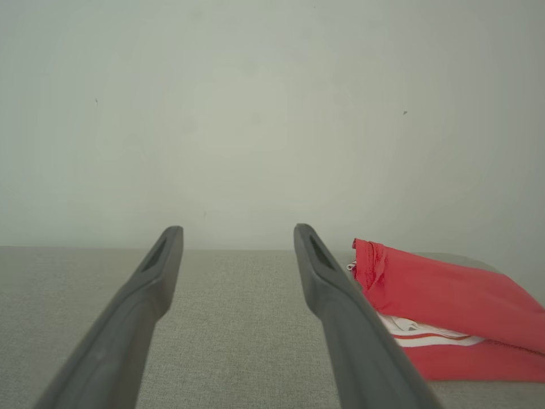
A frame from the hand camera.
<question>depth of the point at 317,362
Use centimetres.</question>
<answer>about 24.7 centimetres</answer>
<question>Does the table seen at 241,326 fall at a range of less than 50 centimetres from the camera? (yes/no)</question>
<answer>yes</answer>
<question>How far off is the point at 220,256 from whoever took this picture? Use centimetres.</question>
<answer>about 42.6 centimetres</answer>
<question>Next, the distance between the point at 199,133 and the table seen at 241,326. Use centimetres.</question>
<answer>about 37.2 centimetres</answer>
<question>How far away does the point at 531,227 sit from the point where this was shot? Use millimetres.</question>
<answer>about 566 millimetres</answer>
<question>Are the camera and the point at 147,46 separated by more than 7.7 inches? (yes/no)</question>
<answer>yes</answer>
